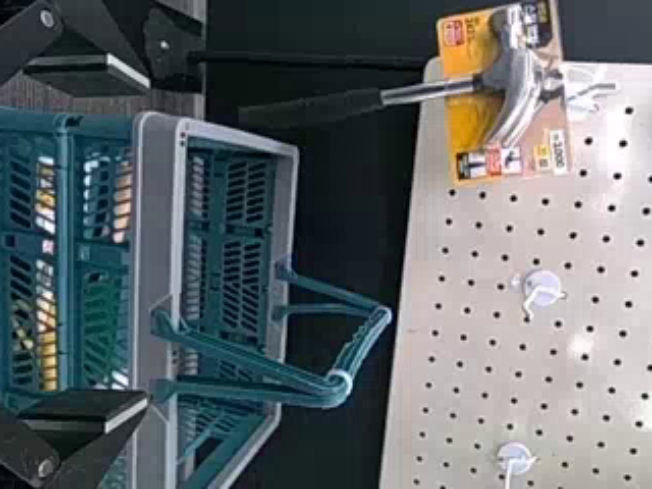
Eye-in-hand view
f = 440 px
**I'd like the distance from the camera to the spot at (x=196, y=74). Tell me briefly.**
520 mm.

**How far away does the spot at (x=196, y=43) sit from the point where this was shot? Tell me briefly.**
514 mm or so.

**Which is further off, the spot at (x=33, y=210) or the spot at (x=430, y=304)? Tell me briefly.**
The farther one is the spot at (x=430, y=304).

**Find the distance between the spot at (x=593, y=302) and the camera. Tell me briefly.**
Depth: 401 mm.

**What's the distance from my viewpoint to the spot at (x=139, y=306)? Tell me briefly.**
About 284 mm.

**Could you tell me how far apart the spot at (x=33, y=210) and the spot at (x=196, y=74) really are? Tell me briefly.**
Straight line: 274 mm.

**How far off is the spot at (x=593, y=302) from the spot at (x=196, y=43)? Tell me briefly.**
About 506 mm.

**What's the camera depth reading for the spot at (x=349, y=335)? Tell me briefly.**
It's 511 mm away.

